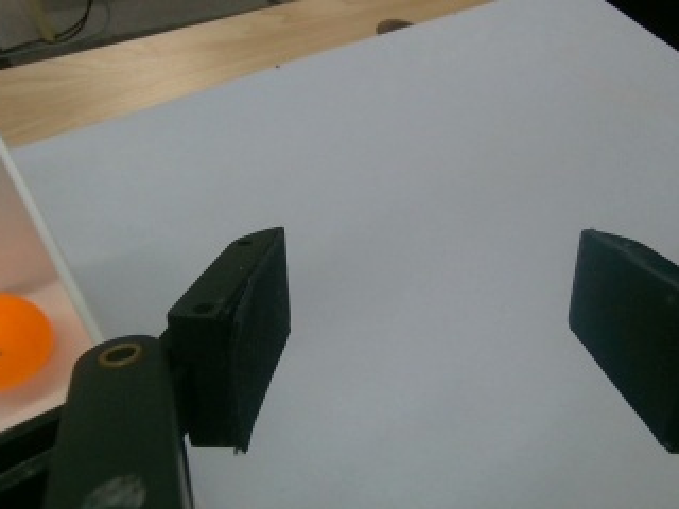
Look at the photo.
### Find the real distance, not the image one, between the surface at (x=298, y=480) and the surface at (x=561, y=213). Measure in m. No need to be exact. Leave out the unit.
0.24

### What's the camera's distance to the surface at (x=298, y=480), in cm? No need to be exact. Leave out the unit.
21

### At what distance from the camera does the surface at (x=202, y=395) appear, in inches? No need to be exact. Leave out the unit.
3

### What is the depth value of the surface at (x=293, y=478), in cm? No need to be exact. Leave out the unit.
21

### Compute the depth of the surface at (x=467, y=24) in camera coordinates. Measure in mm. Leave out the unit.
437

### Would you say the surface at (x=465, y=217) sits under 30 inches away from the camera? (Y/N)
Y

